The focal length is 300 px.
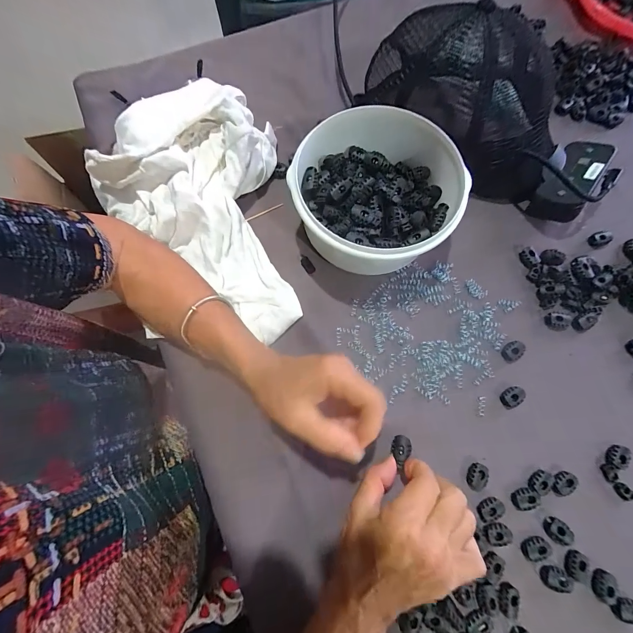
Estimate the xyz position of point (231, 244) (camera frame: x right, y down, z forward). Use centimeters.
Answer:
(-9.2, -7.8, 32.6)

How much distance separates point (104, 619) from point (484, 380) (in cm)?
35.1

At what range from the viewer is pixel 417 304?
0.326m

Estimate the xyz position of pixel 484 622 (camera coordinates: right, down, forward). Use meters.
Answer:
(0.138, 0.252, 0.248)

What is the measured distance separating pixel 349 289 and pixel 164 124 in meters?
0.259

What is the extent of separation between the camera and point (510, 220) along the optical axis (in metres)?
0.350

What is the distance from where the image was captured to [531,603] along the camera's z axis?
254 millimetres

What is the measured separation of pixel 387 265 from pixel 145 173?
27.2 cm

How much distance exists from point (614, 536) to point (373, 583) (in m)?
0.241

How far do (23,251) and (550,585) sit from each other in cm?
48.4

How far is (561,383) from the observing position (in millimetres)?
309

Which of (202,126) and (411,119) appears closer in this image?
(411,119)

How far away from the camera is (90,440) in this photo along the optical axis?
223 mm

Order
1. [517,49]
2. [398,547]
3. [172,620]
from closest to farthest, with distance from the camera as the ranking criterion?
[398,547] → [172,620] → [517,49]

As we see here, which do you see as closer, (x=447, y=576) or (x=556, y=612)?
(x=447, y=576)

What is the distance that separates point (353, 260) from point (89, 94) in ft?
1.359

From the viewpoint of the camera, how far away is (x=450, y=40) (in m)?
0.319

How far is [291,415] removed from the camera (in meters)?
0.226

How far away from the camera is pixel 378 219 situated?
0.282 meters

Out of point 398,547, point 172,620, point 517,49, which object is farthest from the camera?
point 517,49

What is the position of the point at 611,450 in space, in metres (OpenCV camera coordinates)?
(0.280, 0.127, 0.286)

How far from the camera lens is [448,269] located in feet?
1.096

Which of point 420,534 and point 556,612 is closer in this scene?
point 420,534
